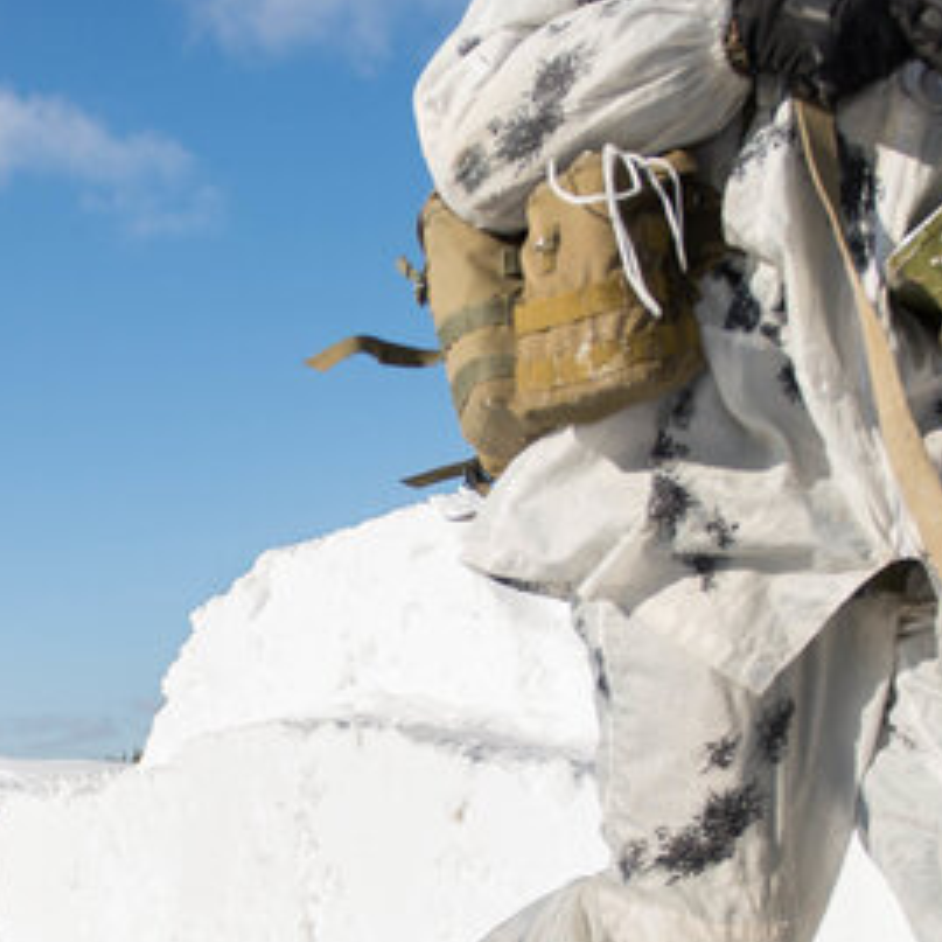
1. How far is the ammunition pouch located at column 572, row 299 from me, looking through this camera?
1.40 m.
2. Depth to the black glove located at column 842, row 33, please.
1.32 m.
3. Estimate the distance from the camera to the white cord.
1.40 m.
